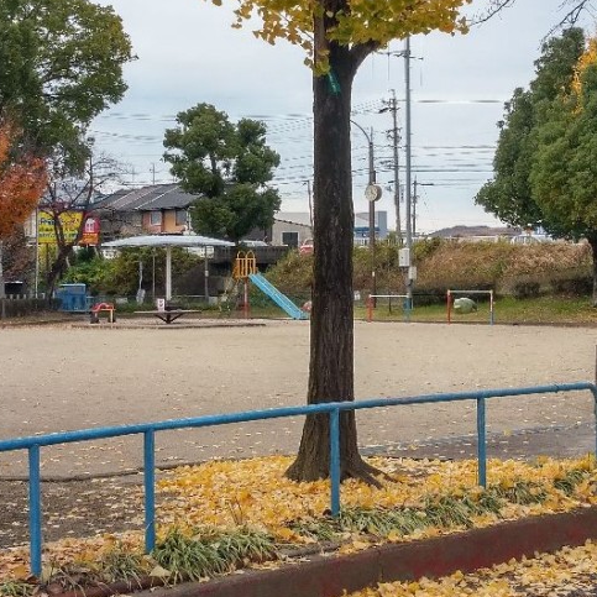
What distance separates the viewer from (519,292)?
1834 inches

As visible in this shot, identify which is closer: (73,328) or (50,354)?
(50,354)

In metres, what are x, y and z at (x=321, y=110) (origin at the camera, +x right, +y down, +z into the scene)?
(0.16, -1.28, 8.19)

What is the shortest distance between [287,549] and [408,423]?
24.3 feet

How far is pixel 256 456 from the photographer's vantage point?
10457 millimetres

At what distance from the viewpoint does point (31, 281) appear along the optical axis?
199 ft

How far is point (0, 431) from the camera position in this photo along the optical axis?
12858mm

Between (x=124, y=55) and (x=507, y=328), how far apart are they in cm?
2070

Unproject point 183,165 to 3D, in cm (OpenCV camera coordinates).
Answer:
(-511, -595, 5375)

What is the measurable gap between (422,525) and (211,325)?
1260 inches

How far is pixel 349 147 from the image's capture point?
7997 millimetres

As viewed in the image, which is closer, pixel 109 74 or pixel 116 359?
pixel 116 359

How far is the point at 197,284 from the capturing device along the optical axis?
188ft

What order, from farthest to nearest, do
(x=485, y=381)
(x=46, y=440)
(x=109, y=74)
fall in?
1. (x=109, y=74)
2. (x=485, y=381)
3. (x=46, y=440)

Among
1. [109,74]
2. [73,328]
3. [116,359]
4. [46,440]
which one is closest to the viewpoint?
[46,440]

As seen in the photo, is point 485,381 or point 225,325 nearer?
point 485,381

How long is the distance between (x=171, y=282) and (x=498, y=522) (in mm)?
44600

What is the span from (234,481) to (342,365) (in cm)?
113

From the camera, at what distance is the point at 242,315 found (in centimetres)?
4491

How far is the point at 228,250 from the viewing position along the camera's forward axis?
58.3 m

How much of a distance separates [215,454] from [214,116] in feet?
142

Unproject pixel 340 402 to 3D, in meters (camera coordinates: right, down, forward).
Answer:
(0.26, 0.63, 7.42)

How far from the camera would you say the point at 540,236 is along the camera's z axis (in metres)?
58.7
